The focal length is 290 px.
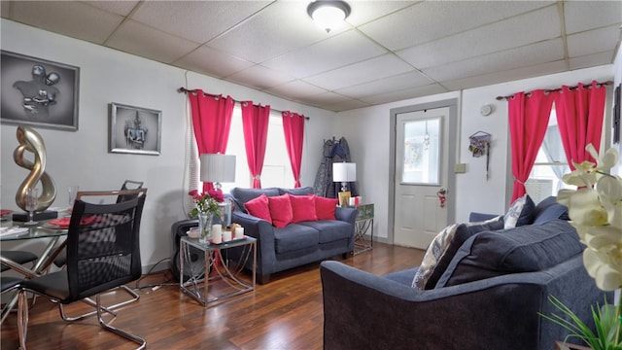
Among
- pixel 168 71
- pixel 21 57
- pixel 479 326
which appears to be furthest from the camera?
pixel 168 71

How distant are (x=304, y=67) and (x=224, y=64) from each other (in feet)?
2.97

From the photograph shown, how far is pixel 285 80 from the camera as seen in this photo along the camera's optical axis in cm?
377

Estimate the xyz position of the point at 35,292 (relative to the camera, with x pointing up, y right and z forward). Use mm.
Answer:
(-692, -1628, 1701)

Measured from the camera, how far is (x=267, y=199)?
353 centimetres

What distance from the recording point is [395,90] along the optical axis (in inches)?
165

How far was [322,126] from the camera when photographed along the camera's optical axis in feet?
17.4

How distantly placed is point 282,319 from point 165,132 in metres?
2.43

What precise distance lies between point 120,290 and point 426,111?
447 cm

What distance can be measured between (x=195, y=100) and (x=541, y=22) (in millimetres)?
3474

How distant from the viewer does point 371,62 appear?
3.17 m

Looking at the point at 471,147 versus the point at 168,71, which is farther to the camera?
the point at 471,147

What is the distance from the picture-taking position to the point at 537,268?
3.26ft

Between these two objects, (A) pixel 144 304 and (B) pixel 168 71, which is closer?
(A) pixel 144 304

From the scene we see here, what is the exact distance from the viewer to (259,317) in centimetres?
230

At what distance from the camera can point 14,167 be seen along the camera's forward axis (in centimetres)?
244

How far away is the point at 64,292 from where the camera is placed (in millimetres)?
1618

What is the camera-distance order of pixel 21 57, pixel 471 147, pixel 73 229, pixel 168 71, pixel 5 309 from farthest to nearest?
pixel 471 147 > pixel 168 71 > pixel 21 57 > pixel 5 309 > pixel 73 229

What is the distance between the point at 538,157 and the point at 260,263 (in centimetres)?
355

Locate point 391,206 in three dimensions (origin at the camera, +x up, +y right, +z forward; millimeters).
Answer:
(-525, 1332, 4781)

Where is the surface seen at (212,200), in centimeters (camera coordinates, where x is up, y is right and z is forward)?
(-24, -94, 274)

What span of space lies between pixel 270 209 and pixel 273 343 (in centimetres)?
171

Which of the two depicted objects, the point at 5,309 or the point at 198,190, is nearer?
the point at 5,309
